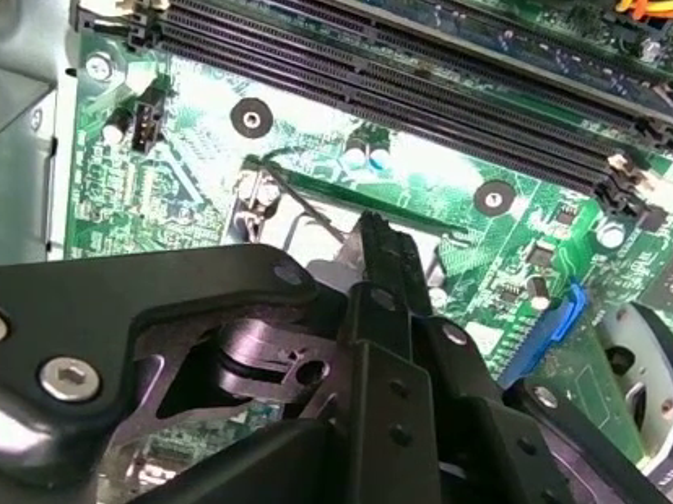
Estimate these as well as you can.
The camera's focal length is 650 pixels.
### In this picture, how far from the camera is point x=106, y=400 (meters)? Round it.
0.07 m

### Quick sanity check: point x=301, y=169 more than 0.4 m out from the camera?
nope

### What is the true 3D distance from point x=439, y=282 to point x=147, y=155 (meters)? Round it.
0.10 m

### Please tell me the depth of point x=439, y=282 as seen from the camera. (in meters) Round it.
0.21 m

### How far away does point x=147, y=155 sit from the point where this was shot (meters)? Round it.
0.19 m

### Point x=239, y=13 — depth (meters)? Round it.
0.17 m

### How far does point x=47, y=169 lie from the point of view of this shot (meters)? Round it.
0.21 m

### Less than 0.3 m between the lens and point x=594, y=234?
yep

